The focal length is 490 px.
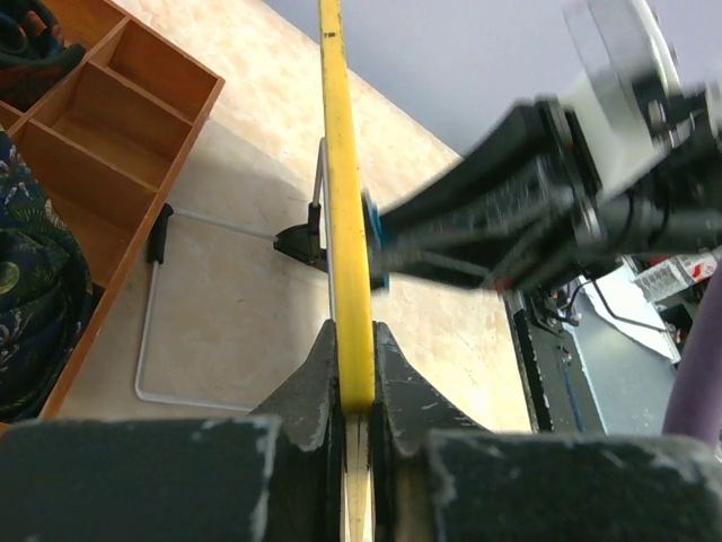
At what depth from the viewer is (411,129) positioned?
796mm

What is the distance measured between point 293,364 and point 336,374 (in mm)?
277

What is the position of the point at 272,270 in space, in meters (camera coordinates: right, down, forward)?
(-0.074, 0.000, 0.409)

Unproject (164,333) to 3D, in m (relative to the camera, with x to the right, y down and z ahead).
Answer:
(-0.127, 0.040, 0.312)

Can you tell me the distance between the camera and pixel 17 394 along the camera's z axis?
0.210 metres

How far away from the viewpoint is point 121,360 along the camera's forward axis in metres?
0.285

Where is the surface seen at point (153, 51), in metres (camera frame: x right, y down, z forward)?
(-0.174, -0.184, 0.405)

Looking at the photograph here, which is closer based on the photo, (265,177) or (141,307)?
(141,307)

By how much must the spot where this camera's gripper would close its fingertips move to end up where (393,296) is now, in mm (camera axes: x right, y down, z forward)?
(33, 7, 353)

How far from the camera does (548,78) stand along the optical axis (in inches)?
32.93

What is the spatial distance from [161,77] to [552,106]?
336mm

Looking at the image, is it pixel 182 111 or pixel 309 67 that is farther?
pixel 309 67

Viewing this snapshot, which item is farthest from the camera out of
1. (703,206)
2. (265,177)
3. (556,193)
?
(265,177)

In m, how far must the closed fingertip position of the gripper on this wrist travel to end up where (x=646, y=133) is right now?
0.133

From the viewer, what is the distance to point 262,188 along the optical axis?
0.464 meters

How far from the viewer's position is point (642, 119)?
0.580ft

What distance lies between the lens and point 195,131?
350 millimetres

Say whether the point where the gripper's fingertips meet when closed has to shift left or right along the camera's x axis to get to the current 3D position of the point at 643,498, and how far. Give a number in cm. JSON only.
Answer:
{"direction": "right", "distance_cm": 1.8}

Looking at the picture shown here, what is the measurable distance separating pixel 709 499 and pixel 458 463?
0.016 metres

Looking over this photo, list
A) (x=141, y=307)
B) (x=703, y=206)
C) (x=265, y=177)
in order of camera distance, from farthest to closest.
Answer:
(x=265, y=177)
(x=141, y=307)
(x=703, y=206)

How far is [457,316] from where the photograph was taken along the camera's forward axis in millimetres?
564

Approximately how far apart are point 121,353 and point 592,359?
67.3 centimetres

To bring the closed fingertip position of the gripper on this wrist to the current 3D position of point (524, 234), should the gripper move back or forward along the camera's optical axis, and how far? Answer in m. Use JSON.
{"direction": "forward", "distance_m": 0.083}

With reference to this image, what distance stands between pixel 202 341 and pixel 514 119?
23.7 cm

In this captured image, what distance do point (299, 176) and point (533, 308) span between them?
1.256 feet

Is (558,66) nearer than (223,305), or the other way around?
(223,305)

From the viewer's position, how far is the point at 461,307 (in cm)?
58.3
